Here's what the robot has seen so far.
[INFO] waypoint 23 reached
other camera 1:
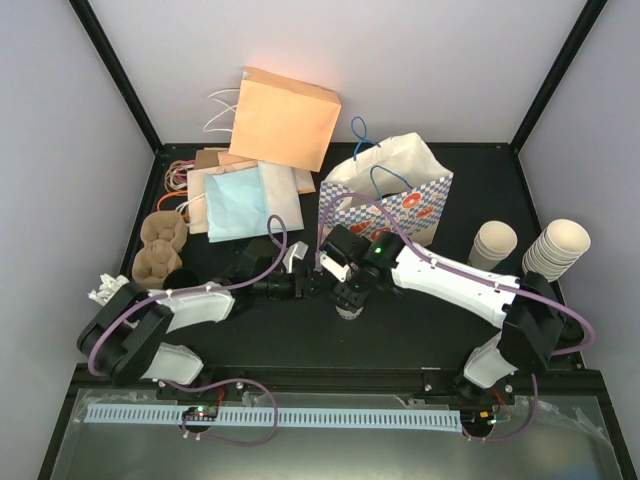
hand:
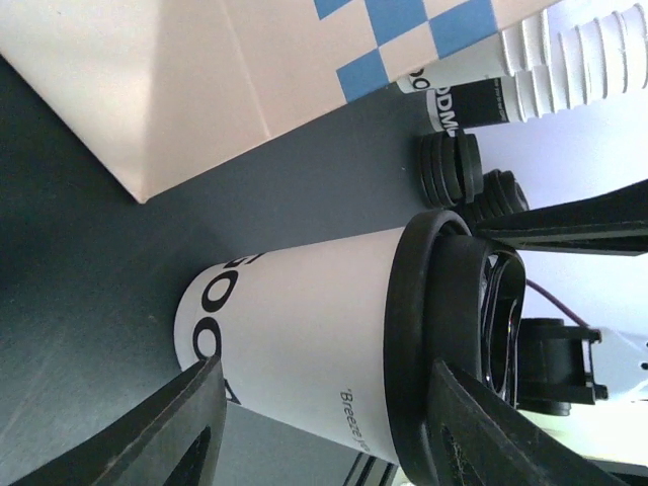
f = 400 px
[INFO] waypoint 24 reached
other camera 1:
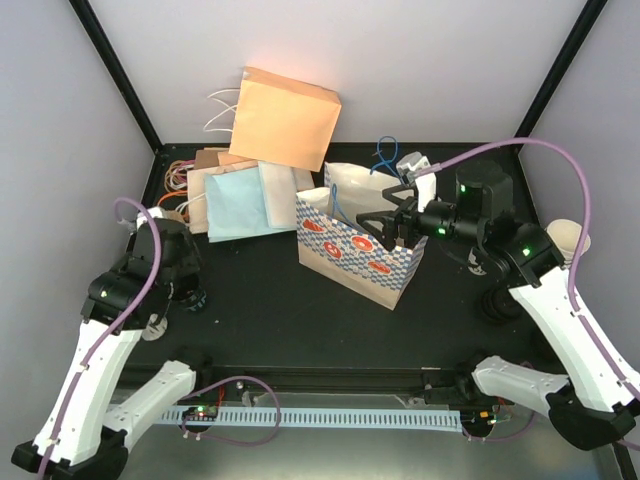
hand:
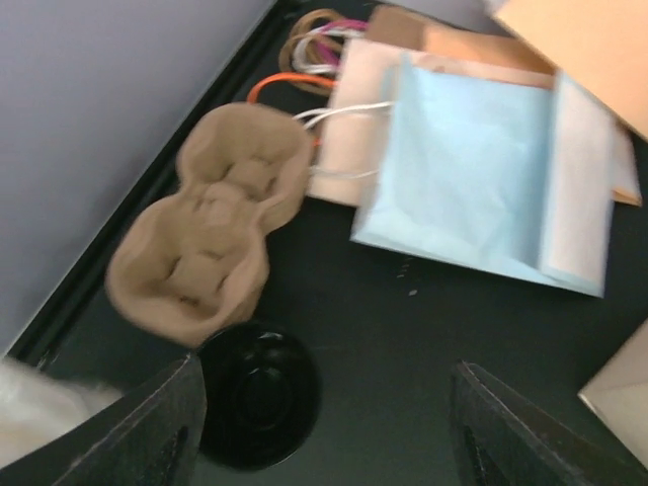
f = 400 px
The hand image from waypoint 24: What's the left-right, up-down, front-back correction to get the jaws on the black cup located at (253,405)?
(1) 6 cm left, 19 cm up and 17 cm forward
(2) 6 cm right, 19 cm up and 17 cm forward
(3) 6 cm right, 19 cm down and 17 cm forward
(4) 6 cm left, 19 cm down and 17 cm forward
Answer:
(4) 6 cm left, 19 cm down and 17 cm forward
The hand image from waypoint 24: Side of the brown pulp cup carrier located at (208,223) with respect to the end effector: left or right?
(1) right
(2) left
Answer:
(2) left
